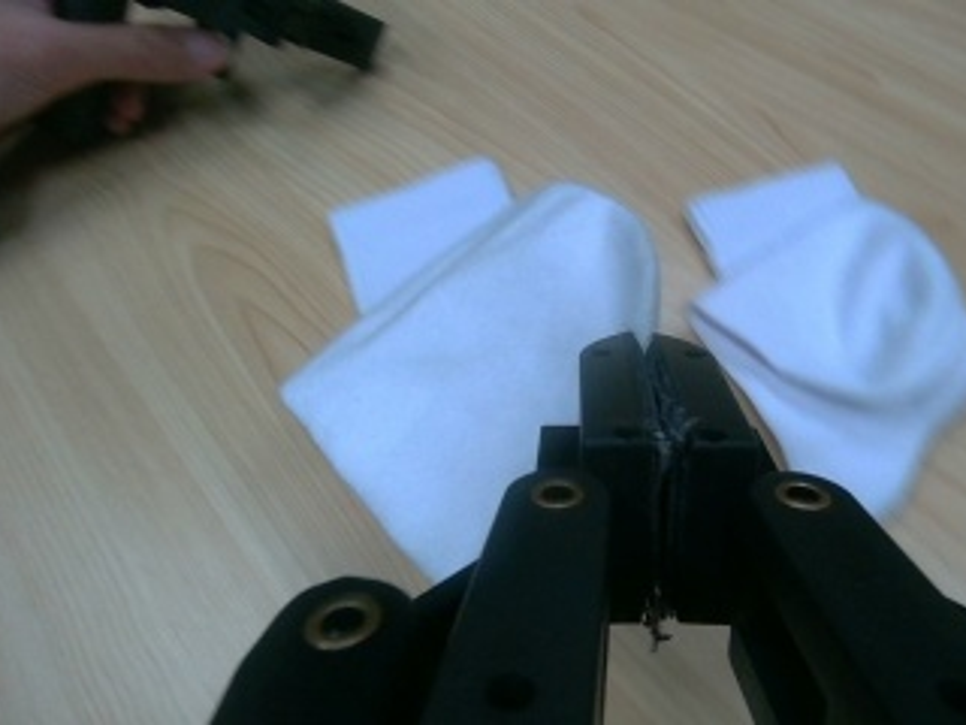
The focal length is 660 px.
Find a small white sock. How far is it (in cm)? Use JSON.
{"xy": [837, 324], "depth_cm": 21.4}
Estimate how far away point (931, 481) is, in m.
0.207
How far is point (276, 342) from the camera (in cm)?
23.8
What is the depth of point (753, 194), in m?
0.267
